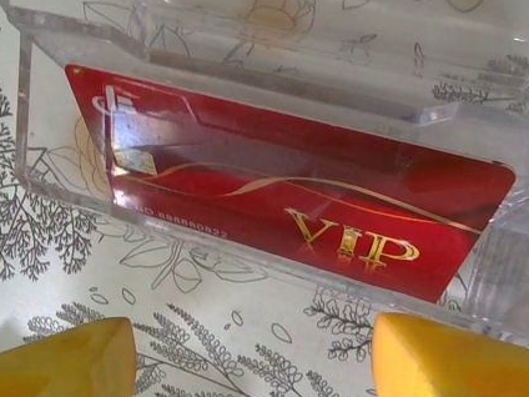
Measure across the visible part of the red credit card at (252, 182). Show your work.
Physical span ≈ 7.8 cm
Opposite edges: (98, 146), (478, 235)
Span in pixels = √((478 − 98)² + (235 − 146)²) = 390 px
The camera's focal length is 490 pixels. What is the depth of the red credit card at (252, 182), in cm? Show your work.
Depth = focal length × physical span / span in pixels = 490 × 7.8 / 390 = 9.8 cm
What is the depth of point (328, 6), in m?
0.13
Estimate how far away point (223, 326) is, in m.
0.14
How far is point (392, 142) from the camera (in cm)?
8.1
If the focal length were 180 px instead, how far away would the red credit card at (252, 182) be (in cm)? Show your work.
Depth = focal length × physical span / span in pixels = 180 × 7.8 / 390 = 3.6 cm
